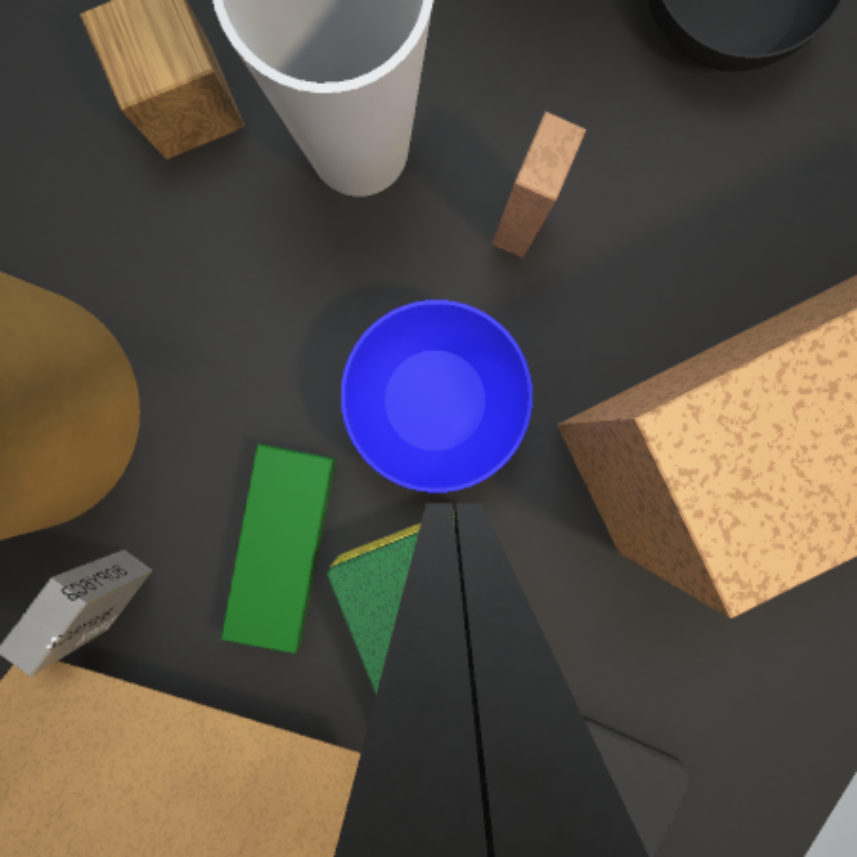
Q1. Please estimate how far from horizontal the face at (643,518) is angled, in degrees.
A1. 90 degrees

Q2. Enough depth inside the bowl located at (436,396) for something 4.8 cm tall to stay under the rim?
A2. No

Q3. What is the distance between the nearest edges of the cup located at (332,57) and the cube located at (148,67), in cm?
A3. 2.7 cm

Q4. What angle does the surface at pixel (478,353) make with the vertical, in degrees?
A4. 42 degrees

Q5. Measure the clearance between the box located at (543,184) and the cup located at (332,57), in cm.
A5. 4.8 cm

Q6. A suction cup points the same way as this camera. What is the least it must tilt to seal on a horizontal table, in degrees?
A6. 1 degree

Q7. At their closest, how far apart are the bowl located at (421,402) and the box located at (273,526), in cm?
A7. 2.1 cm

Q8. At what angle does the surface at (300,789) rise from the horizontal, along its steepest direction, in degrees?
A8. 47 degrees

